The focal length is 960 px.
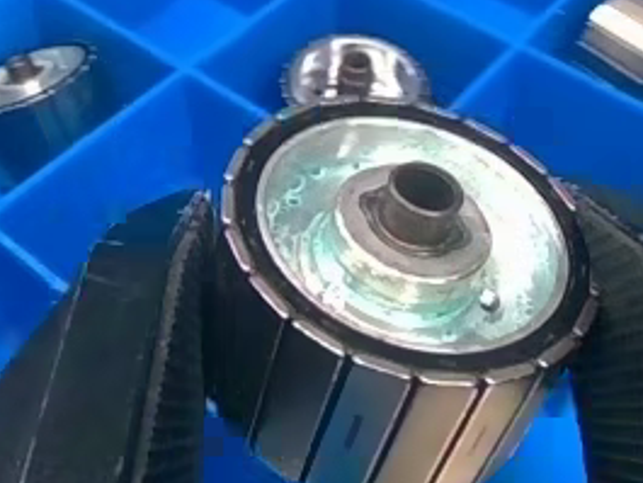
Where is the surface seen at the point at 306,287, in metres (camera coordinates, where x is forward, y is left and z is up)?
(0.084, 0.001, -0.004)

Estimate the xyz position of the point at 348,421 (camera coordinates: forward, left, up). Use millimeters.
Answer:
(85, -2, -15)

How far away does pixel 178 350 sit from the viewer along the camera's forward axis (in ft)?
0.247

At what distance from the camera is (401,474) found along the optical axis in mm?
89

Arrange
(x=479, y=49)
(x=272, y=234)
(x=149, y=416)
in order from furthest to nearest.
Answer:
(x=479, y=49) → (x=272, y=234) → (x=149, y=416)

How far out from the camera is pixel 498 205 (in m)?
0.095

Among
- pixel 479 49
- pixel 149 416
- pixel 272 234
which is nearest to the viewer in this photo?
pixel 149 416

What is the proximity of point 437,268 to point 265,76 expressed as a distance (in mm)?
150

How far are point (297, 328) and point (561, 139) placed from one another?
15.3 cm

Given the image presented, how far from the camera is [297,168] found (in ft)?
0.309

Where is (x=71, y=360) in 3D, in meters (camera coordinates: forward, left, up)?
(0.069, 0.018, -0.008)

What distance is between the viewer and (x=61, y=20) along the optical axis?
222 mm

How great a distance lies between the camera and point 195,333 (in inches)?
3.26

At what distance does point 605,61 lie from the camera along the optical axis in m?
0.235

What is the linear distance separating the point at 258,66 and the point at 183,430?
16.0 cm

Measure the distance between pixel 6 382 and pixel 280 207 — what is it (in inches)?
1.23

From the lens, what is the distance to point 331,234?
8.8 centimetres

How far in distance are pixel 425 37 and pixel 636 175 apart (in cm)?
5.7

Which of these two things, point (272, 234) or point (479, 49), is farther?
point (479, 49)

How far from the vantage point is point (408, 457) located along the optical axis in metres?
0.087
